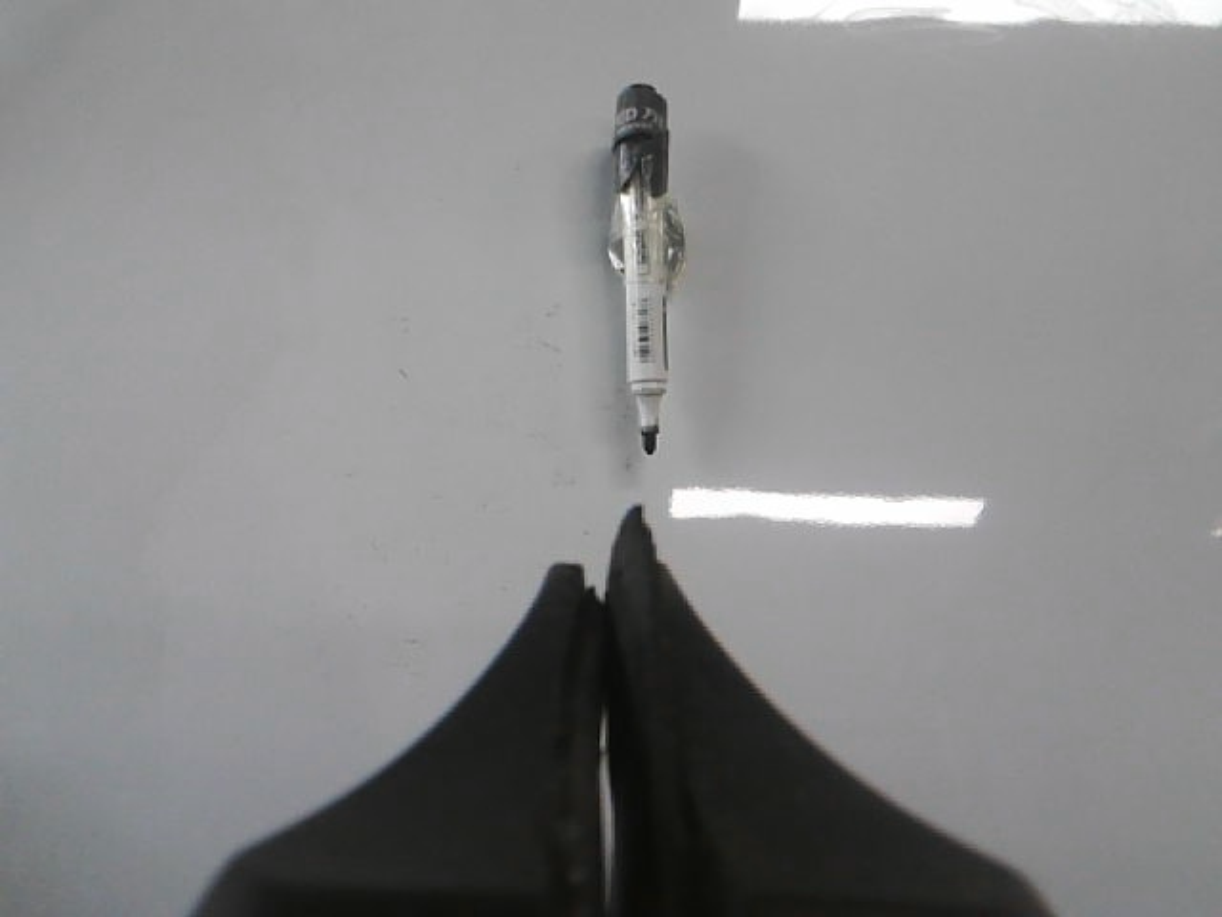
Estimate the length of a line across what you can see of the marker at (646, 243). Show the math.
Actual span ≈ 13.5 cm
Edge pixels: (646, 86), (646, 451)
Apparent span = 451 − 86 = 365 px
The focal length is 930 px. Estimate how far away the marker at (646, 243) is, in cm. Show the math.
Distance from the camera = focal length × actual span / apparent span = 930 × 13.5 / 365 = 34.4 cm
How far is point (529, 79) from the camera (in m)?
0.379
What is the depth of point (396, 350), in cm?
36.2
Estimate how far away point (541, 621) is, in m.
0.104
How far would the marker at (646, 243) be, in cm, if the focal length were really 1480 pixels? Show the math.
Distance from the camera = focal length × actual span / apparent span = 1480 × 13.5 / 365 = 54.7 cm
